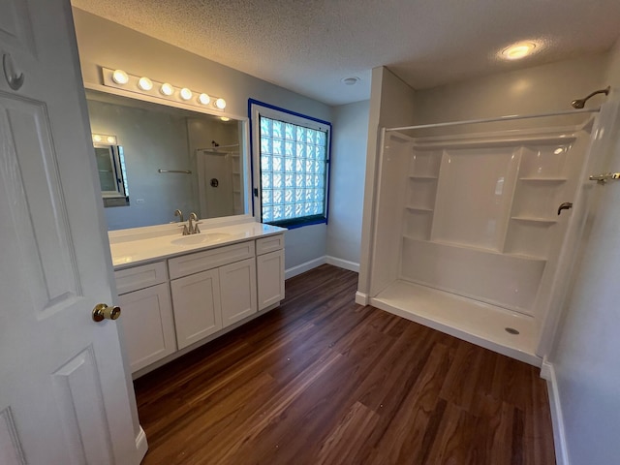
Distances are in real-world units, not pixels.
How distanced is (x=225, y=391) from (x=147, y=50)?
2.42 m

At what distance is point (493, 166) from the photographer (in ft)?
8.13

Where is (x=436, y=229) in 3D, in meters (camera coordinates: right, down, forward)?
(1.43, -0.04, 2.88)

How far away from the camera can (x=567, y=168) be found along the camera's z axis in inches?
84.4

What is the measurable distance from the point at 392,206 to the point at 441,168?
650 millimetres

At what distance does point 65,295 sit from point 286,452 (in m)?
1.22

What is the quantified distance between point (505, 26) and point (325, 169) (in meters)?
2.30

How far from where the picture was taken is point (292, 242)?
3.33m

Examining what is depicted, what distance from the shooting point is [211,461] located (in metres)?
1.24

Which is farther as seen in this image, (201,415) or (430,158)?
(430,158)

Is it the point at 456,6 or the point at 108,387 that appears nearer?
the point at 108,387

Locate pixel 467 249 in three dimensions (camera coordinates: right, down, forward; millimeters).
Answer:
(1681, 181, 2729)

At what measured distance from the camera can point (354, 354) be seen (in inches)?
78.5

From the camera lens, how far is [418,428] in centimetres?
143

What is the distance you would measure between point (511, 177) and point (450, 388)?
6.39ft

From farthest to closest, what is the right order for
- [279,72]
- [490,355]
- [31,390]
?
[279,72] → [490,355] → [31,390]

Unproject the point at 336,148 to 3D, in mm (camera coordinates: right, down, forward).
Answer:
(371, -1165, 3553)

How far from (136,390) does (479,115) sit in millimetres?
3581

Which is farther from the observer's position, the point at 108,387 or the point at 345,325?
the point at 345,325

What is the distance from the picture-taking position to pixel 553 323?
5.78 ft

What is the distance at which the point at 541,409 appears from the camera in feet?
5.07

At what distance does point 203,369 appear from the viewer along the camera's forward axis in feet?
5.94

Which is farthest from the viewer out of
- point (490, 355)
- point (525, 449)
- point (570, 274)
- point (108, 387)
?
point (490, 355)
